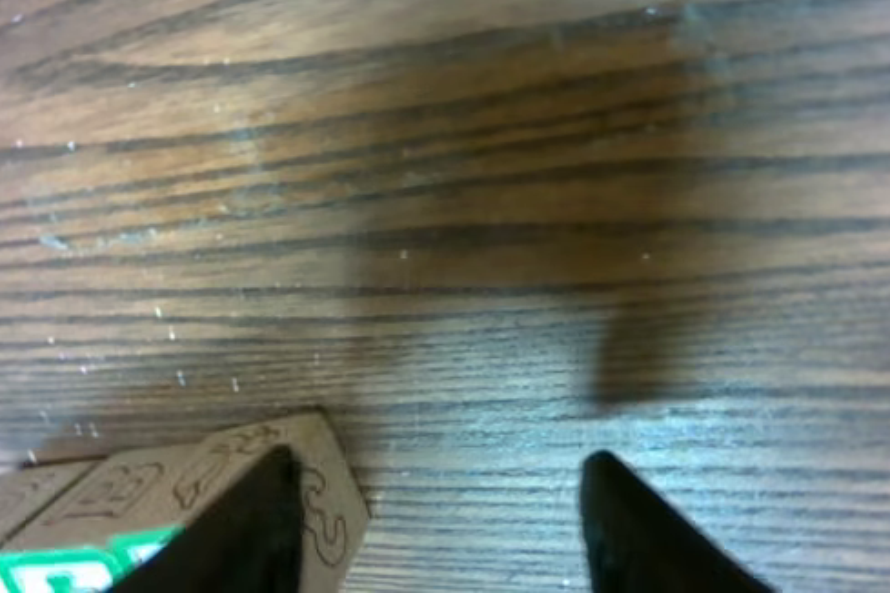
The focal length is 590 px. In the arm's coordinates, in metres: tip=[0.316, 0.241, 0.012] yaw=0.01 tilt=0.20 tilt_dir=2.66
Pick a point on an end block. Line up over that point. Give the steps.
End block: at (317, 482)
Going straight down, the gripper lands at: (474, 413)
Gap right in the picture ≈ -0.029 m
Gap up in the picture ≈ -0.014 m
Picture right, in the arm's axes = (cos(yaw), sin(yaw)) = (cos(0.01), sin(0.01)) = (1.000, 0.010)
Picture up, in the arm's axes = (-sin(yaw), cos(yaw)) = (-0.010, 1.000)
Move = gap right · picture right + gap up · picture up = -0.029 · (1.000, 0.010) + (-0.014) · (-0.010, 1.000) = (-0.029, -0.014) m
Target = tip + move = (0.316, 0.241) + (-0.029, -0.014) = (0.287, 0.227) m
Length of the move = √((-0.029)² + (-0.014)²) = 0.032 m
Lined up before the move (within 0.02 m)? 0.032 ≥ 0.02, so no
